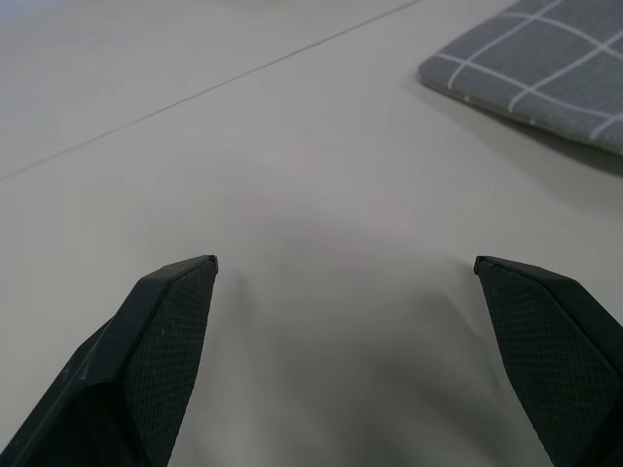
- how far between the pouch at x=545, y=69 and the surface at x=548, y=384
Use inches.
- 5.6 inches
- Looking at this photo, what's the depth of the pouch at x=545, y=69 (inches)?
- 6.3 inches
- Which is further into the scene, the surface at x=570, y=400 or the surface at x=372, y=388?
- the surface at x=372, y=388
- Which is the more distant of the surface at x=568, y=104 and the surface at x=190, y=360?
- the surface at x=568, y=104
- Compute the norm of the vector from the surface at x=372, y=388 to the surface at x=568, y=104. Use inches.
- 5.0 inches
